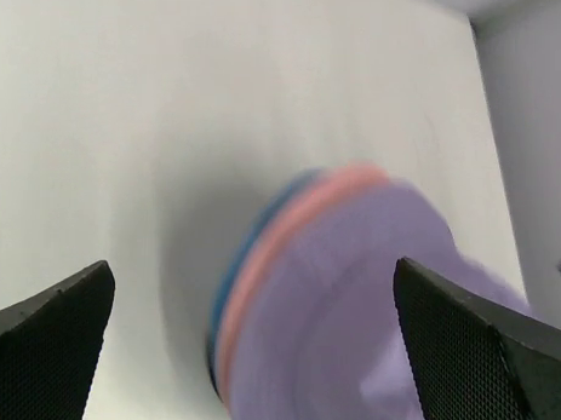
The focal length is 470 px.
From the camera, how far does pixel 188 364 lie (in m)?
0.435

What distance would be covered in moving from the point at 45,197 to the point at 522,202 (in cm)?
81.3

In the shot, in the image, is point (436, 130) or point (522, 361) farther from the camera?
point (436, 130)

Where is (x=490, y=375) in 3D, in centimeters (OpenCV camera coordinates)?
(3.9, 3.1, 9.0)

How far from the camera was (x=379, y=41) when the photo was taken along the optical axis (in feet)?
2.319

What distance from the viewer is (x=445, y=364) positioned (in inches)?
4.41

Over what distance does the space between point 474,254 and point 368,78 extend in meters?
0.306

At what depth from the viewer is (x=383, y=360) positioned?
286 millimetres

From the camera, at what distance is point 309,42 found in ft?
2.039

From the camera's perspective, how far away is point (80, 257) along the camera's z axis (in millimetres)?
402

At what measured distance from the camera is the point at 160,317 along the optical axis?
0.430 metres

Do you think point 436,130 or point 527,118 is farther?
point 527,118

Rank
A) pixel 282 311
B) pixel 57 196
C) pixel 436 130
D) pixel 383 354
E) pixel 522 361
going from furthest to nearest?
1. pixel 436 130
2. pixel 57 196
3. pixel 282 311
4. pixel 383 354
5. pixel 522 361

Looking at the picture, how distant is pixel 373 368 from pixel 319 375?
0.141 ft

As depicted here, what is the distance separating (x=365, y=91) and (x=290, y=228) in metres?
0.380

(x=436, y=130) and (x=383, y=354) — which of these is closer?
(x=383, y=354)

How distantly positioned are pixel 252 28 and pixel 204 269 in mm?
300

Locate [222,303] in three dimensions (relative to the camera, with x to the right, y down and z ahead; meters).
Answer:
(-0.044, 0.071, 0.357)

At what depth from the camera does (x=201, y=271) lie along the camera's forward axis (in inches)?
18.24

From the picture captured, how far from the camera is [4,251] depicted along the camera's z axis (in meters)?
0.370

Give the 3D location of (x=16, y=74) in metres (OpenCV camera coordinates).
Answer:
(-0.233, -0.120, 0.405)

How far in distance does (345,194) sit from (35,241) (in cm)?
25.8

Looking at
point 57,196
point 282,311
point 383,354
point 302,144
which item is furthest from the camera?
point 302,144
